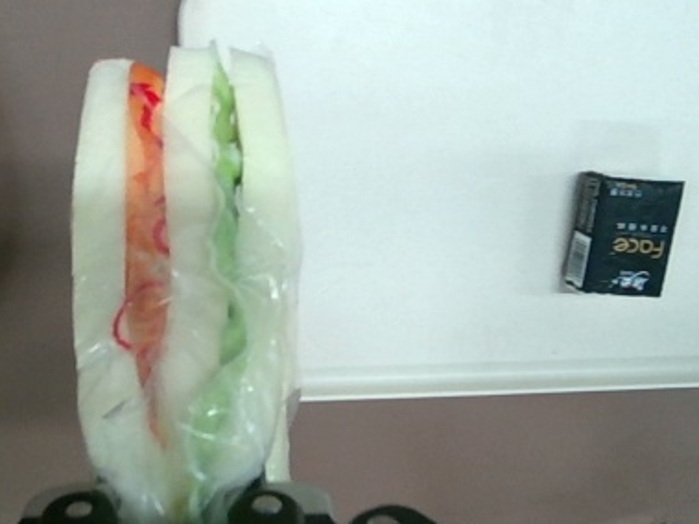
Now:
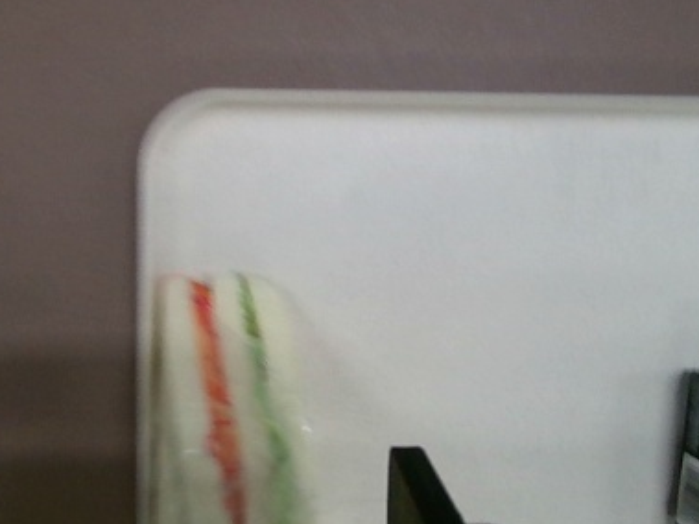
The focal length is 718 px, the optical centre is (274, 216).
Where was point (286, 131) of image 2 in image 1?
out of view
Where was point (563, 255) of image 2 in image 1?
[495, 87]
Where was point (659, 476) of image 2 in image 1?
[557, 248]
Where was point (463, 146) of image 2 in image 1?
[422, 3]
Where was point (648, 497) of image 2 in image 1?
[547, 262]
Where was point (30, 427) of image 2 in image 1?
hidden
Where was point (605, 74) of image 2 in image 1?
out of view
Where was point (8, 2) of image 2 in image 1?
out of view
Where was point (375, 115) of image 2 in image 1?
out of view
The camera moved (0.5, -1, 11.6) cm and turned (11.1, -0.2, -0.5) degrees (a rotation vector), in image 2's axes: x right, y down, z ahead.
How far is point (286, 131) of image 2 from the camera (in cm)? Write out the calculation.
In image 1: out of view, so can't triangulate
Depth by eye ≈ 31.1 cm
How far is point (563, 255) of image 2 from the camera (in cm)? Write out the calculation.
In image 1: (495, 87)
Lens distortion: small
Corrected for the turn = (495, 87) rotated by (-11.1, 0.2, 0.5) degrees = (495, 229)
Shift in x = 495 - 563 = -68 px
Pixels from centre = 495 - 274 = 221 px
Depth = (focal length · move right - pixels from centre · move ahead) / shift = (718 · 0.5 - 221 · 11.6) / (-68) = (359 - 2563.6) / (-68) = -2204.6 / (-68) = 32.4 cm
